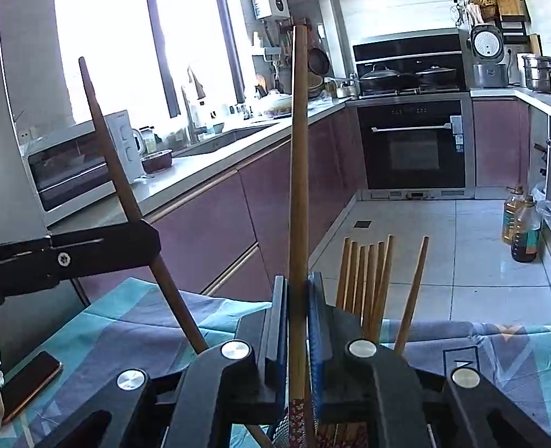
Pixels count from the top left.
[request] Give the depth of the phone at [30, 377] relative to the camera. I need it in metres.
[reply] 0.382 meters or so.
[request] Estimate the distance from the camera to point [35, 228]. I need it in metres.
[reply] The camera is 0.519 meters from point [35, 228].
[request] How far away from the viewer does point [455, 411] sit? I need it in metres.
[reply] It's about 0.058 meters away.
[request] Point [115, 127] vs point [387, 146]: is the first one farther from the camera? Return a boolean.
[reply] False
